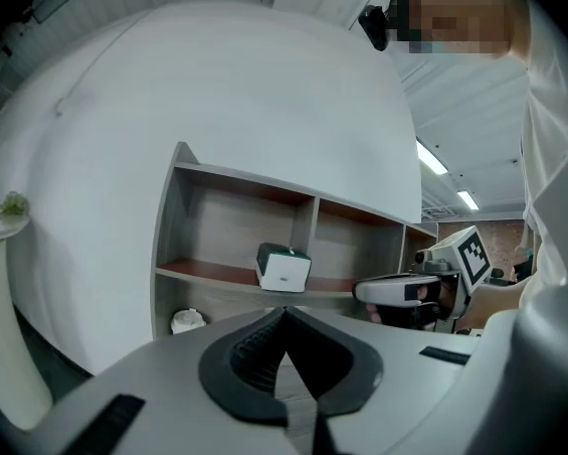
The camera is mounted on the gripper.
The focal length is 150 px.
Depth to the point at (375, 206), please. Roughly is fine. Spell it out.
fifty-three centimetres
What is the true 3D distance from the point at (217, 300) to the point at (237, 263)? Roughly is fine. Spell it out.
twelve centimetres
What's the depth to the point at (237, 263)? Roughly is fine. Spell it out.
forty centimetres
Find which of the point at (341, 146) and the point at (251, 195) lies farther from the camera.
the point at (341, 146)
How far is the point at (217, 300) from me, looking through this camera? Roughly is fine. Spell it out.
thirty-eight centimetres
